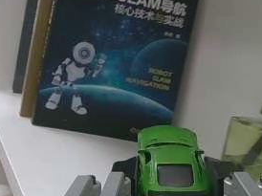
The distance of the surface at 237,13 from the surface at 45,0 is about 255 mm.
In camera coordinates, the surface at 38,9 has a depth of 512 mm.
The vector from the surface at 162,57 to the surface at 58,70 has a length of 140 mm.
